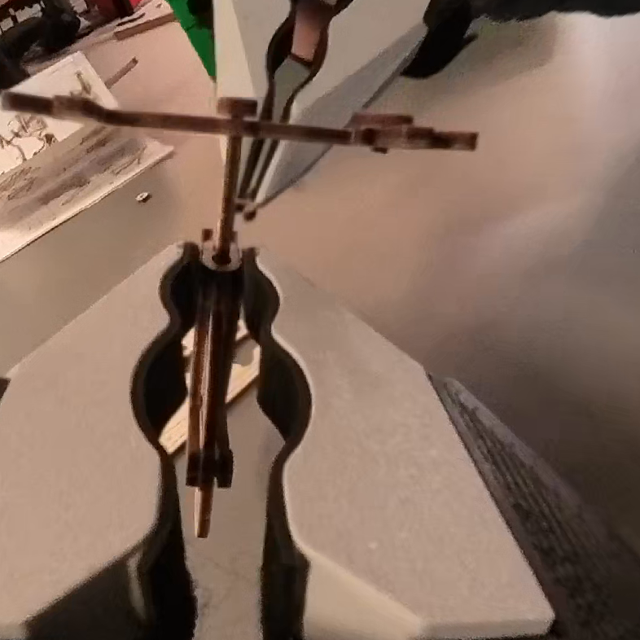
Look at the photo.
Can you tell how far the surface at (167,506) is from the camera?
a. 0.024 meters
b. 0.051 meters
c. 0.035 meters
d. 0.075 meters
d
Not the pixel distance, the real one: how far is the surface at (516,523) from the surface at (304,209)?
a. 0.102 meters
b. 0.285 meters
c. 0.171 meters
b
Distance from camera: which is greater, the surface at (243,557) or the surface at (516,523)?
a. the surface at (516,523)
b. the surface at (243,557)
b
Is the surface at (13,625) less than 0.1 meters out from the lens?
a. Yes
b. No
a
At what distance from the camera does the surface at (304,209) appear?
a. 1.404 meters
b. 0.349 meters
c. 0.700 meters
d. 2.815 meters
b
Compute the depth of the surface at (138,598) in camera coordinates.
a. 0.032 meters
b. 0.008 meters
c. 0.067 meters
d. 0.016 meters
c
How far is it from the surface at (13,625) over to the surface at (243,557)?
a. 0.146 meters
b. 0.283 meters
a
